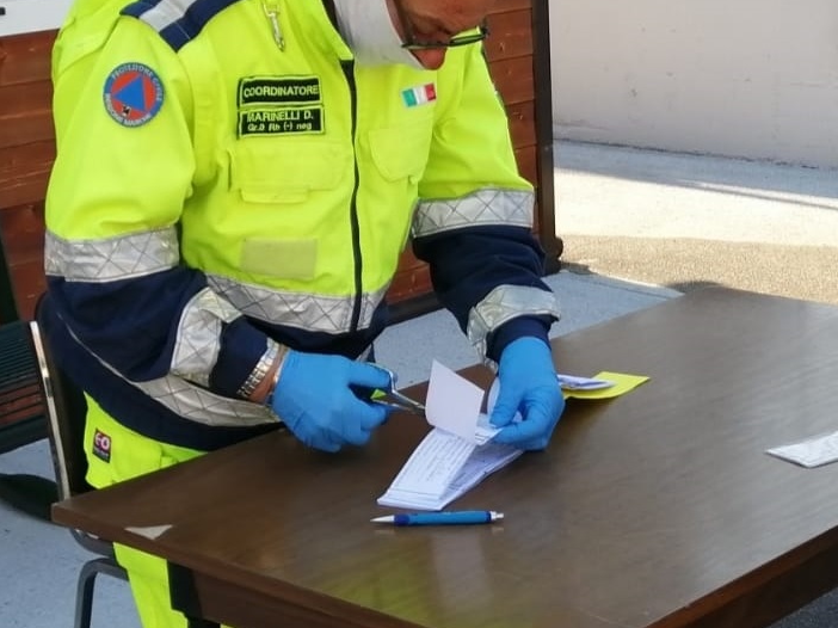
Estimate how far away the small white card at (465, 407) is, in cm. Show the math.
Edge pixels: (427, 389), (497, 431)
Actual size across the view ≈ 12.0 cm
Size in the image = √((497 - 427)² + (431 - 389)²) = 82 px
Focal length ≈ 1650 px
Distance = focal length × actual size / size in the image = 1650 × 12.0 / 82 = 241.5 cm
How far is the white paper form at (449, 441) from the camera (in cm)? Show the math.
Edge pixels: (440, 362), (382, 506)
Actual size across the view ≈ 22.4 cm
Size in the image = √((440 - 382)² + (506 - 362)²) = 155 px
Distance = focal length × actual size / size in the image = 1650 × 22.4 / 155 = 238.5 cm
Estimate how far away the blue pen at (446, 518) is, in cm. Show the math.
Edge pixels: (371, 520), (504, 517)
Actual size across the view ≈ 17.2 cm
Size in the image = √((504 - 371)² + (520 - 517)²) = 133 px
Distance = focal length × actual size / size in the image = 1650 × 17.2 / 133 = 213.4 cm
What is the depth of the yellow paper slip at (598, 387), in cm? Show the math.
Edge pixels: (560, 385), (649, 379)
Actual size across the view ≈ 14.7 cm
Size in the image = √((649 - 560)² + (385 - 379)²) = 89 px
Distance = focal length × actual size / size in the image = 1650 × 14.7 / 89 = 272.5 cm
